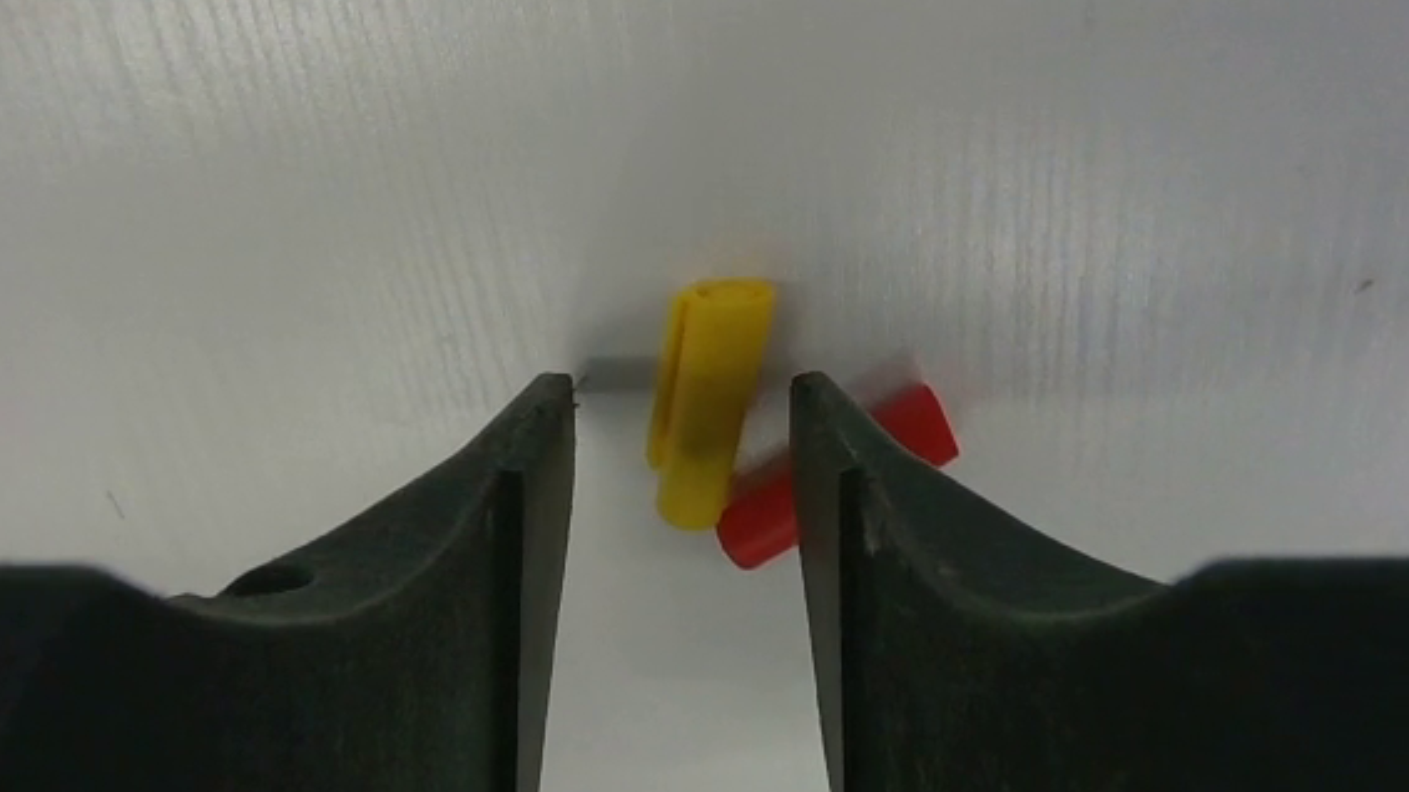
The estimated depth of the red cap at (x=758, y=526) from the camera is 6 inches.
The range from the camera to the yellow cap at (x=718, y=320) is 6 inches.
